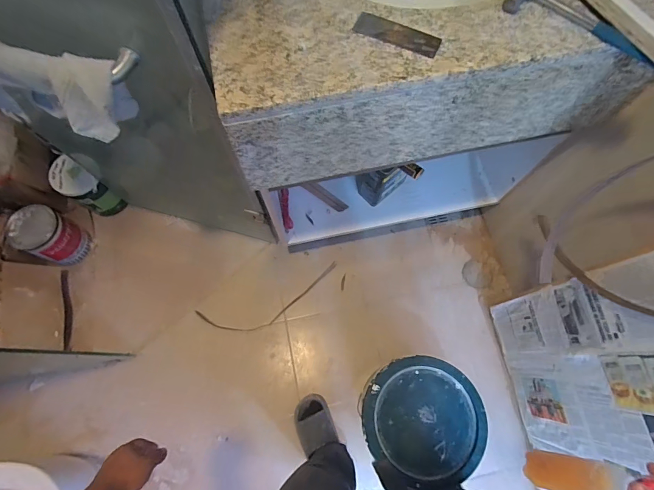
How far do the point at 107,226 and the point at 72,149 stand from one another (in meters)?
0.343

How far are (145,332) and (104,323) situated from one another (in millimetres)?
169

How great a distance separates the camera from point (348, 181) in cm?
124.3

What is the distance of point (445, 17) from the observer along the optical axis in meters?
0.573

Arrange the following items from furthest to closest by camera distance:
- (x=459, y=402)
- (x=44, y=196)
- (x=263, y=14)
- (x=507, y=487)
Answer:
(x=44, y=196)
(x=507, y=487)
(x=459, y=402)
(x=263, y=14)

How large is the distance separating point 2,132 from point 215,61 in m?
1.088

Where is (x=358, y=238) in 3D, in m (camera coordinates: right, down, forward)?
(0.121, -0.025, 1.419)

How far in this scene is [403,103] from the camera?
0.585 meters

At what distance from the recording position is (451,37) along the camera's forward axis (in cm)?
56.2

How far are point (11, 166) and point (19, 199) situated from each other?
113mm

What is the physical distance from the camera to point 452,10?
1.899 ft

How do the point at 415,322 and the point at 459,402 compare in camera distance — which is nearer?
the point at 459,402

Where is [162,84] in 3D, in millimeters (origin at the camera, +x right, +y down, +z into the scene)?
(-561, -548, 1238)

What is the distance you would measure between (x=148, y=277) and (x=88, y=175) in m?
0.428

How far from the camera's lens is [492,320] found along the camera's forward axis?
131.5 centimetres

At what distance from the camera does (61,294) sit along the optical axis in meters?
1.358

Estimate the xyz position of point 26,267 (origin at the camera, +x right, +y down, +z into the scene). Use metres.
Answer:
(-1.059, 0.078, 1.292)

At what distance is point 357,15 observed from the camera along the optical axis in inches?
22.67

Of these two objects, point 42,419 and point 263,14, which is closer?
point 263,14

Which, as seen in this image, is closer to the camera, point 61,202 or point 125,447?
point 125,447

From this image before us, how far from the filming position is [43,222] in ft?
4.263

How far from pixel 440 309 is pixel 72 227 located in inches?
56.09

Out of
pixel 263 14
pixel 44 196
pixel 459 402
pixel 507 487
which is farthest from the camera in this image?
pixel 44 196
